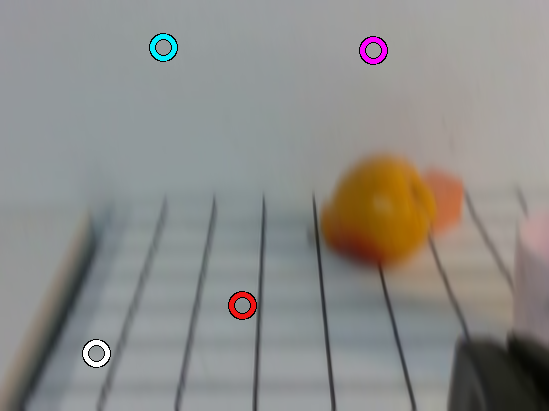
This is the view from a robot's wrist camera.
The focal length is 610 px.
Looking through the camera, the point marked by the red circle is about 46 cm away.
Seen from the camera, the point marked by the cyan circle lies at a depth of 53 cm.
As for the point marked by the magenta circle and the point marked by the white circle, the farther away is the point marked by the magenta circle.
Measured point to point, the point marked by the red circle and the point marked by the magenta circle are 25 cm apart.
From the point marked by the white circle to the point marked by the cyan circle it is 27 cm.
